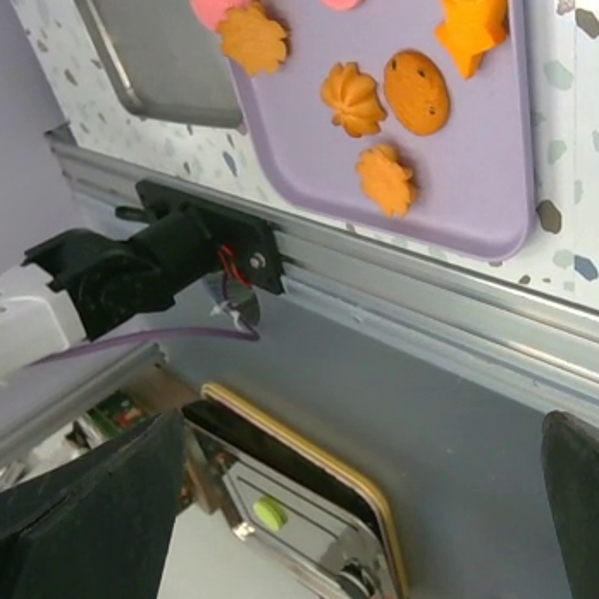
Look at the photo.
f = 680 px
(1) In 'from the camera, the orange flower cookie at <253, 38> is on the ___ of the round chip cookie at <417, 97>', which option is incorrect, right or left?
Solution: right
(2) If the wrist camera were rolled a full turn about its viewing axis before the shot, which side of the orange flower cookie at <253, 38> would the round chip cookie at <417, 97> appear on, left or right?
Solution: right
